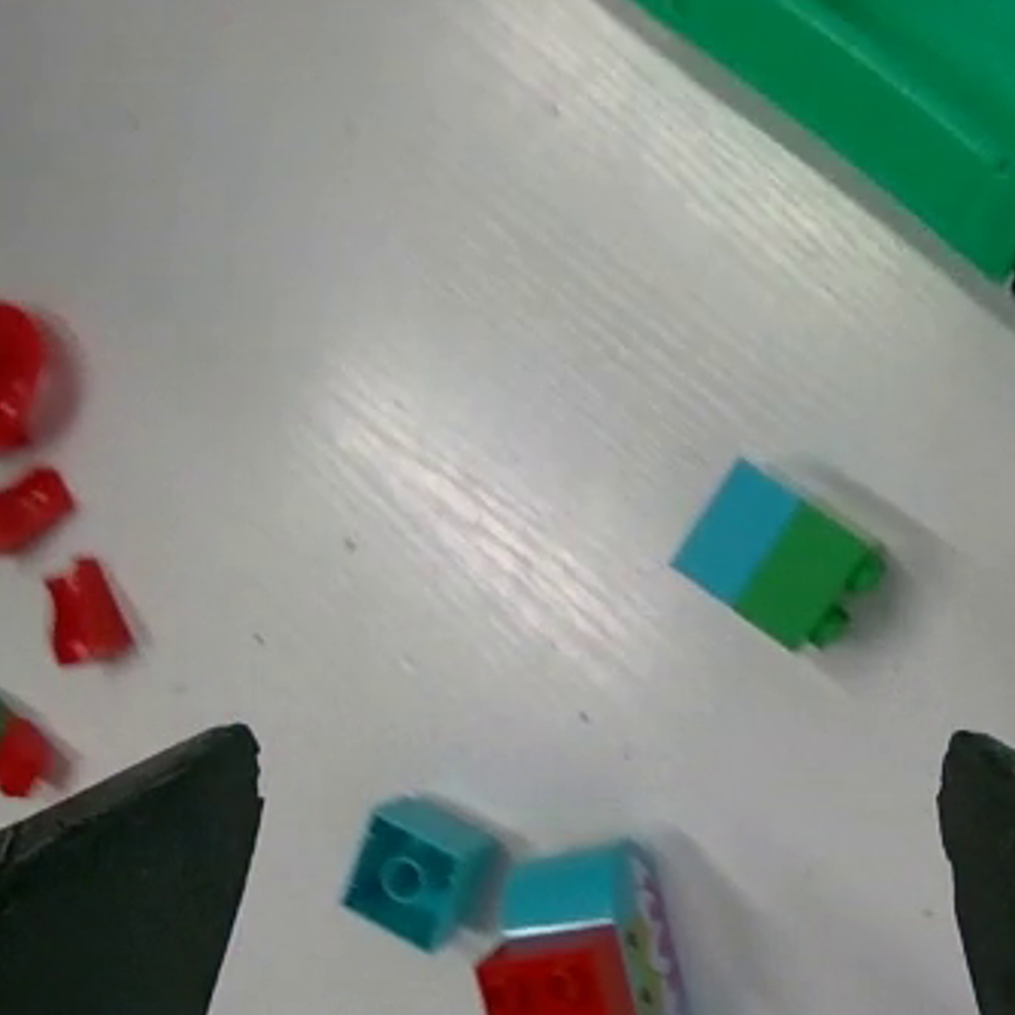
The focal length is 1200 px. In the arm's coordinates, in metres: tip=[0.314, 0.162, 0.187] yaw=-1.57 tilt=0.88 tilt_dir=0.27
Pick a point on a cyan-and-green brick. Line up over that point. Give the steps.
Cyan-and-green brick: pixel (765, 552)
Going straight down, the gripper lands at: (828, 651)
Gap right in the image ≈ -0.010 m
Gap up in the image ≈ 0.026 m
Image right, in the arm's axes = (cos(yaw), sin(yaw)) = (cos(-1.57), sin(-1.57)) = (0.001, -1.000)
Image up, in the arm's axes = (-sin(yaw), cos(yaw)) = (1.000, 0.001)
Move = gap right * image right + gap up * image up = -0.010 * (0.001, -1.000) + 0.026 * (1.000, 0.001) = (0.026, 0.010) m
Goal = tip + move = (0.314, 0.162) + (0.026, 0.010) = (0.340, 0.172) m
Length of the move = sqrt(0.026^2 + 0.010^2) = 0.028 m
Lined up to begin with (within 0.02 m)? 0.028 >= 0.02, so no
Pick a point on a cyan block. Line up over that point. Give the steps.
Cyan block: pixel (419, 871)
Going straight down, the gripper lands at: (828, 651)
Gap right in the image ≈ -0.111 m
Gap up in the image ≈ -0.063 m
Image right, in the arm's axes = (cos(yaw), sin(yaw)) = (cos(-1.57), sin(-1.57)) = (0.001, -1.000)
Image up, in the arm's axes = (-sin(yaw), cos(yaw)) = (1.000, 0.001)
Move = gap right * image right + gap up * image up = -0.111 * (0.001, -1.000) + (-0.063) * (1.000, 0.001) = (-0.063, 0.111) m
Goal = tip + move = (0.314, 0.162) + (-0.063, 0.111) = (0.251, 0.273) m
Length of the move = sqrt((-0.063)^2 + 0.111^2) = 0.128 m
Lined up to begin with (within 0.02 m)? 0.128 >= 0.02, so no
